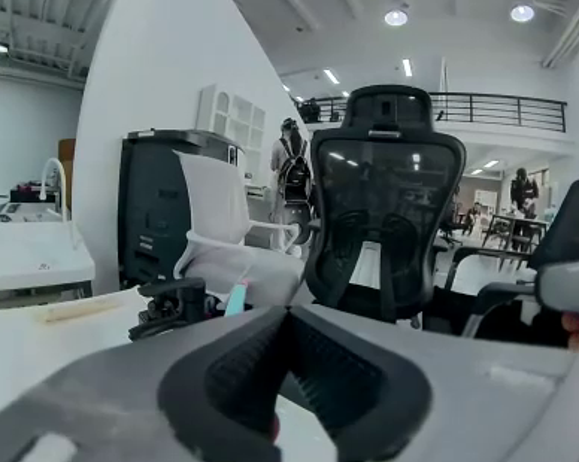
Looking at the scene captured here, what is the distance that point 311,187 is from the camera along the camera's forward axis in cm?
209.4

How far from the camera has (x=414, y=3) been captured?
3082 mm

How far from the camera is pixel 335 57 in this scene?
500.5 centimetres

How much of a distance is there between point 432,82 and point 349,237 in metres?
7.078

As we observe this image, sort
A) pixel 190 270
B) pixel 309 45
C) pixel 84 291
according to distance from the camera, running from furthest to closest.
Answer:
pixel 309 45 → pixel 190 270 → pixel 84 291

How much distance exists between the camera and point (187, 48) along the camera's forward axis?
1.727m

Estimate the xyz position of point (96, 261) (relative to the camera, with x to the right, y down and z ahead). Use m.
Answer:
(-1.145, 0.229, 1.108)

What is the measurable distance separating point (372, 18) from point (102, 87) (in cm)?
586.2

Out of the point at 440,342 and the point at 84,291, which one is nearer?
the point at 440,342

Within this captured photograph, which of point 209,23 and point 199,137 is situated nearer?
point 199,137

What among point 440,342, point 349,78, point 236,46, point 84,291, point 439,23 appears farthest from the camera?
point 349,78

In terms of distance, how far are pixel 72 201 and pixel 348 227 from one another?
4.759 feet

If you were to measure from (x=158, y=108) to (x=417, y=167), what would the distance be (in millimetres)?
2120

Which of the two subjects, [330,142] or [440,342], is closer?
[440,342]

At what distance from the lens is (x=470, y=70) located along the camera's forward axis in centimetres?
409.6

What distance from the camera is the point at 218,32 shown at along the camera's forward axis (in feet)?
6.506

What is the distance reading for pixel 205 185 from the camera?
915mm

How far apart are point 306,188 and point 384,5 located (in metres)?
5.154

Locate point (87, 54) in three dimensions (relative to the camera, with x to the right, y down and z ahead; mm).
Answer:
(-2823, -2314, 1820)

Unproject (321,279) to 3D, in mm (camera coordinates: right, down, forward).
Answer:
(123, 189, 877)

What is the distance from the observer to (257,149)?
289.6 centimetres

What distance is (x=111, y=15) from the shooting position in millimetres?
734

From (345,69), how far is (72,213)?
6.869 metres
